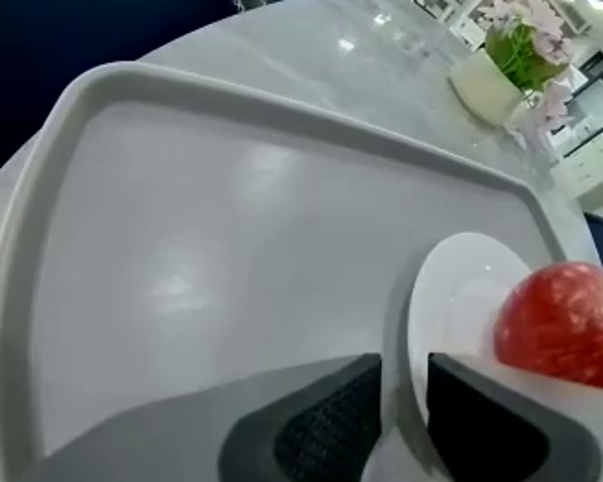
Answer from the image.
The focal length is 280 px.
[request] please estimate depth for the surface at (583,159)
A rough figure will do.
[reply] 97 in
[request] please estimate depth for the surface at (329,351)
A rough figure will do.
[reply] 4 in
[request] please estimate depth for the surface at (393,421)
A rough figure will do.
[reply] 4 in
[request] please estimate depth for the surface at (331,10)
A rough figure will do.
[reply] 12 in
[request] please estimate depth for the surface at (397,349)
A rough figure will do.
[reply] 5 in
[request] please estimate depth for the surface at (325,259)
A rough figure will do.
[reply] 5 in
